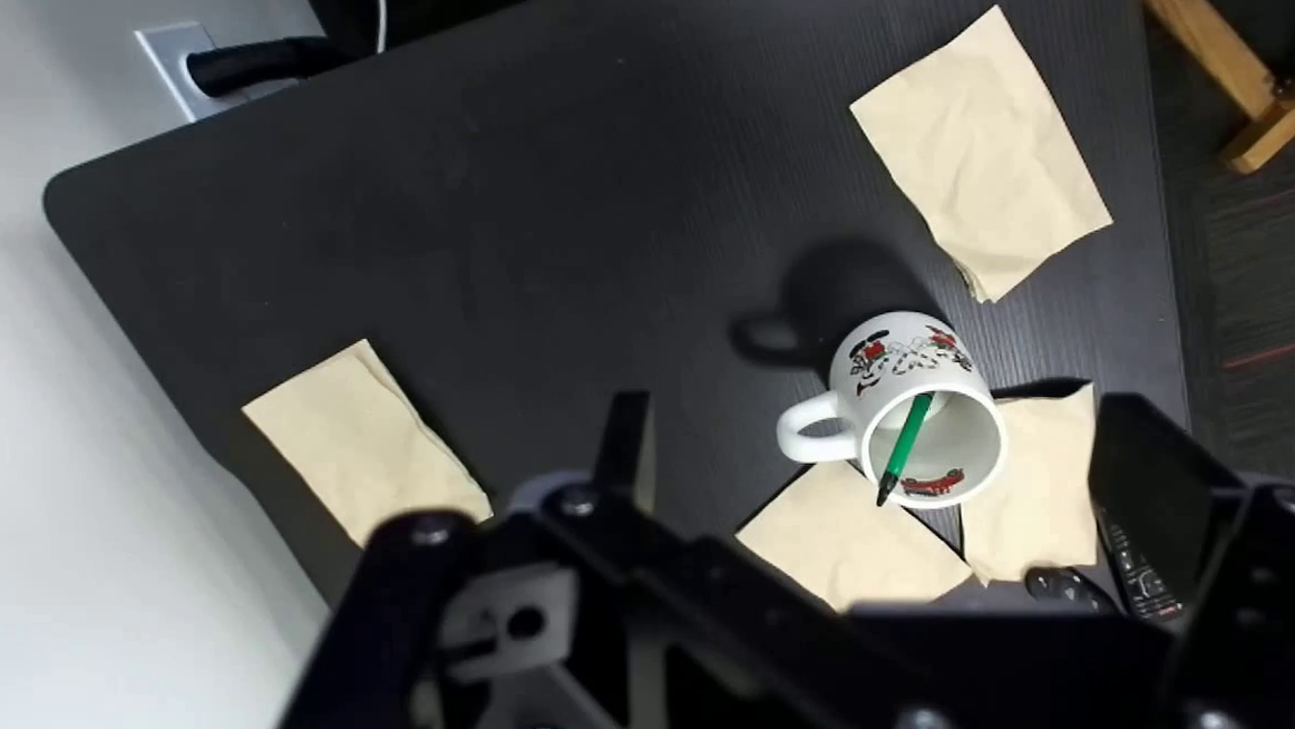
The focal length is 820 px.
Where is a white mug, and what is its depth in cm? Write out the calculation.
Position in the image: (902, 358)
Opposite edges: (832, 361), (983, 487)
Span in pixels = √((983 - 832)² + (487 - 361)²) = 197 px
True span ≈ 12.6 cm
Distance = focal length × true span / span in pixels = 820 × 12.6 / 197 = 52.4 cm
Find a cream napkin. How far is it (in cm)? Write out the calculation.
Position in the image: (961, 120)
Opposite edges: (916, 206), (1057, 111)
Span in pixels = √((1057 - 916)² + (206 - 111)²) = 170 px
True span ≈ 10.4 cm
Distance = focal length × true span / span in pixels = 820 × 10.4 / 170 = 50.2 cm
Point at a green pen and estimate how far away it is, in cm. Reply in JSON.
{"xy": [892, 472], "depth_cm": 50.0}
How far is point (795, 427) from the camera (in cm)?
54.0
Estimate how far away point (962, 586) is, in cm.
66.3
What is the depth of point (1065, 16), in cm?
49.6
